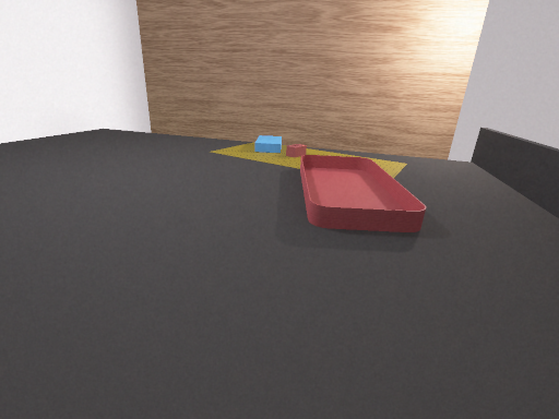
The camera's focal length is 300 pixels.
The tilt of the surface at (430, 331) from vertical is 90°.
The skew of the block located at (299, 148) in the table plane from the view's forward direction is 37°.
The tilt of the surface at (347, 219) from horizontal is 90°.
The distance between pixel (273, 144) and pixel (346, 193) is 42.7 cm.
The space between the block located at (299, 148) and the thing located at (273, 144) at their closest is 3.7 cm.
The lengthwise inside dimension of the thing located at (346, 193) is 38.1 cm.
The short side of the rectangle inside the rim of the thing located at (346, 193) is 18.4 cm.
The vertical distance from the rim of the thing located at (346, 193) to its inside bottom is 3.5 cm.
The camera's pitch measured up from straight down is 68°.
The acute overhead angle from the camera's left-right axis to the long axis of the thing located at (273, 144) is 88°.
